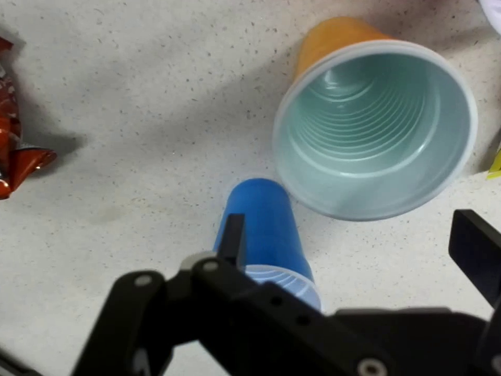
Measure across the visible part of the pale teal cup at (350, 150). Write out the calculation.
Actual size: about 9.0 cm
Edge pixels: (294, 196), (450, 69)
Size in pixels = sqrt((450 - 294)^2 + (196 - 69)^2) = 201 px
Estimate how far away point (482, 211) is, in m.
0.352
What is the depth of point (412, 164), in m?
0.209
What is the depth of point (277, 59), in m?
0.271
